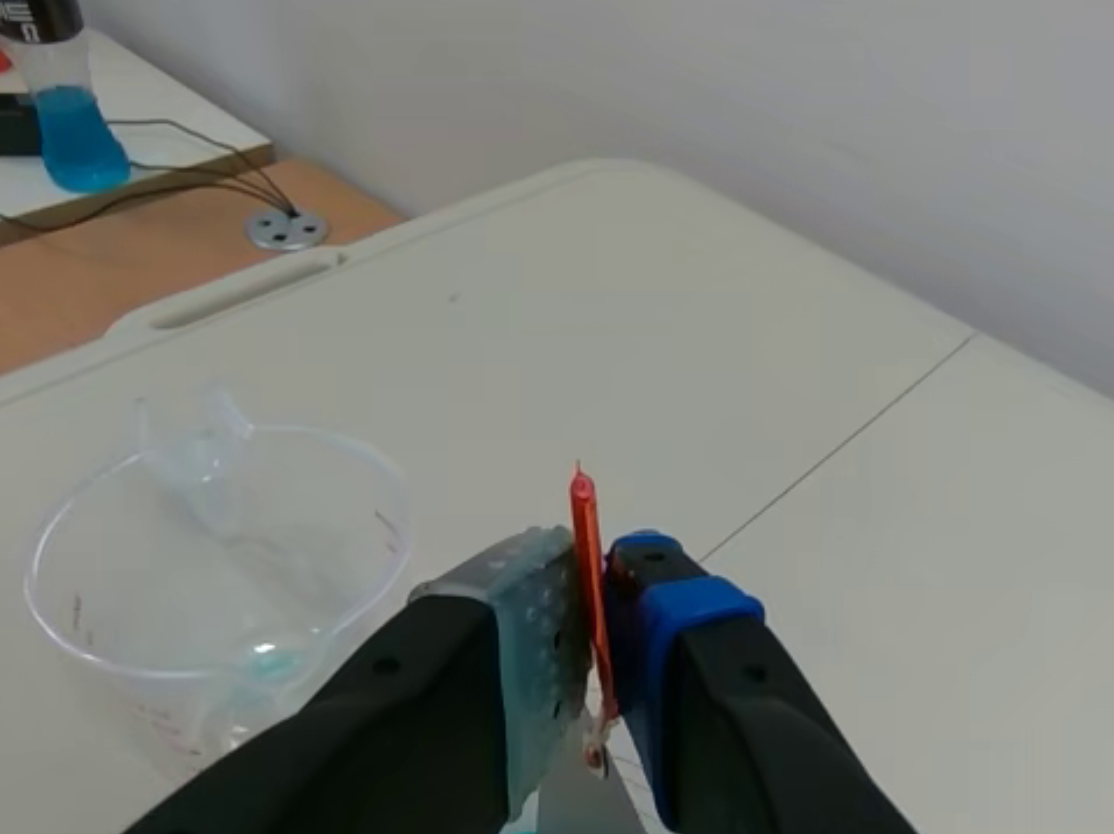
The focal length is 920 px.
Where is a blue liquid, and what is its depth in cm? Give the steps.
Location: (82, 154)
Endpoints: (43, 153), (106, 128)
Apparent span = √((106 − 43)² + (153 − 128)²) = 68 px
True span ≈ 6.0 cm
Depth = focal length × true span ÷ apparent span = 920 × 6.0 ÷ 68 = 81.2 cm
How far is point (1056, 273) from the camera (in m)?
0.546
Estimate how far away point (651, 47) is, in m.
0.635
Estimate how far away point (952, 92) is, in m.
0.526
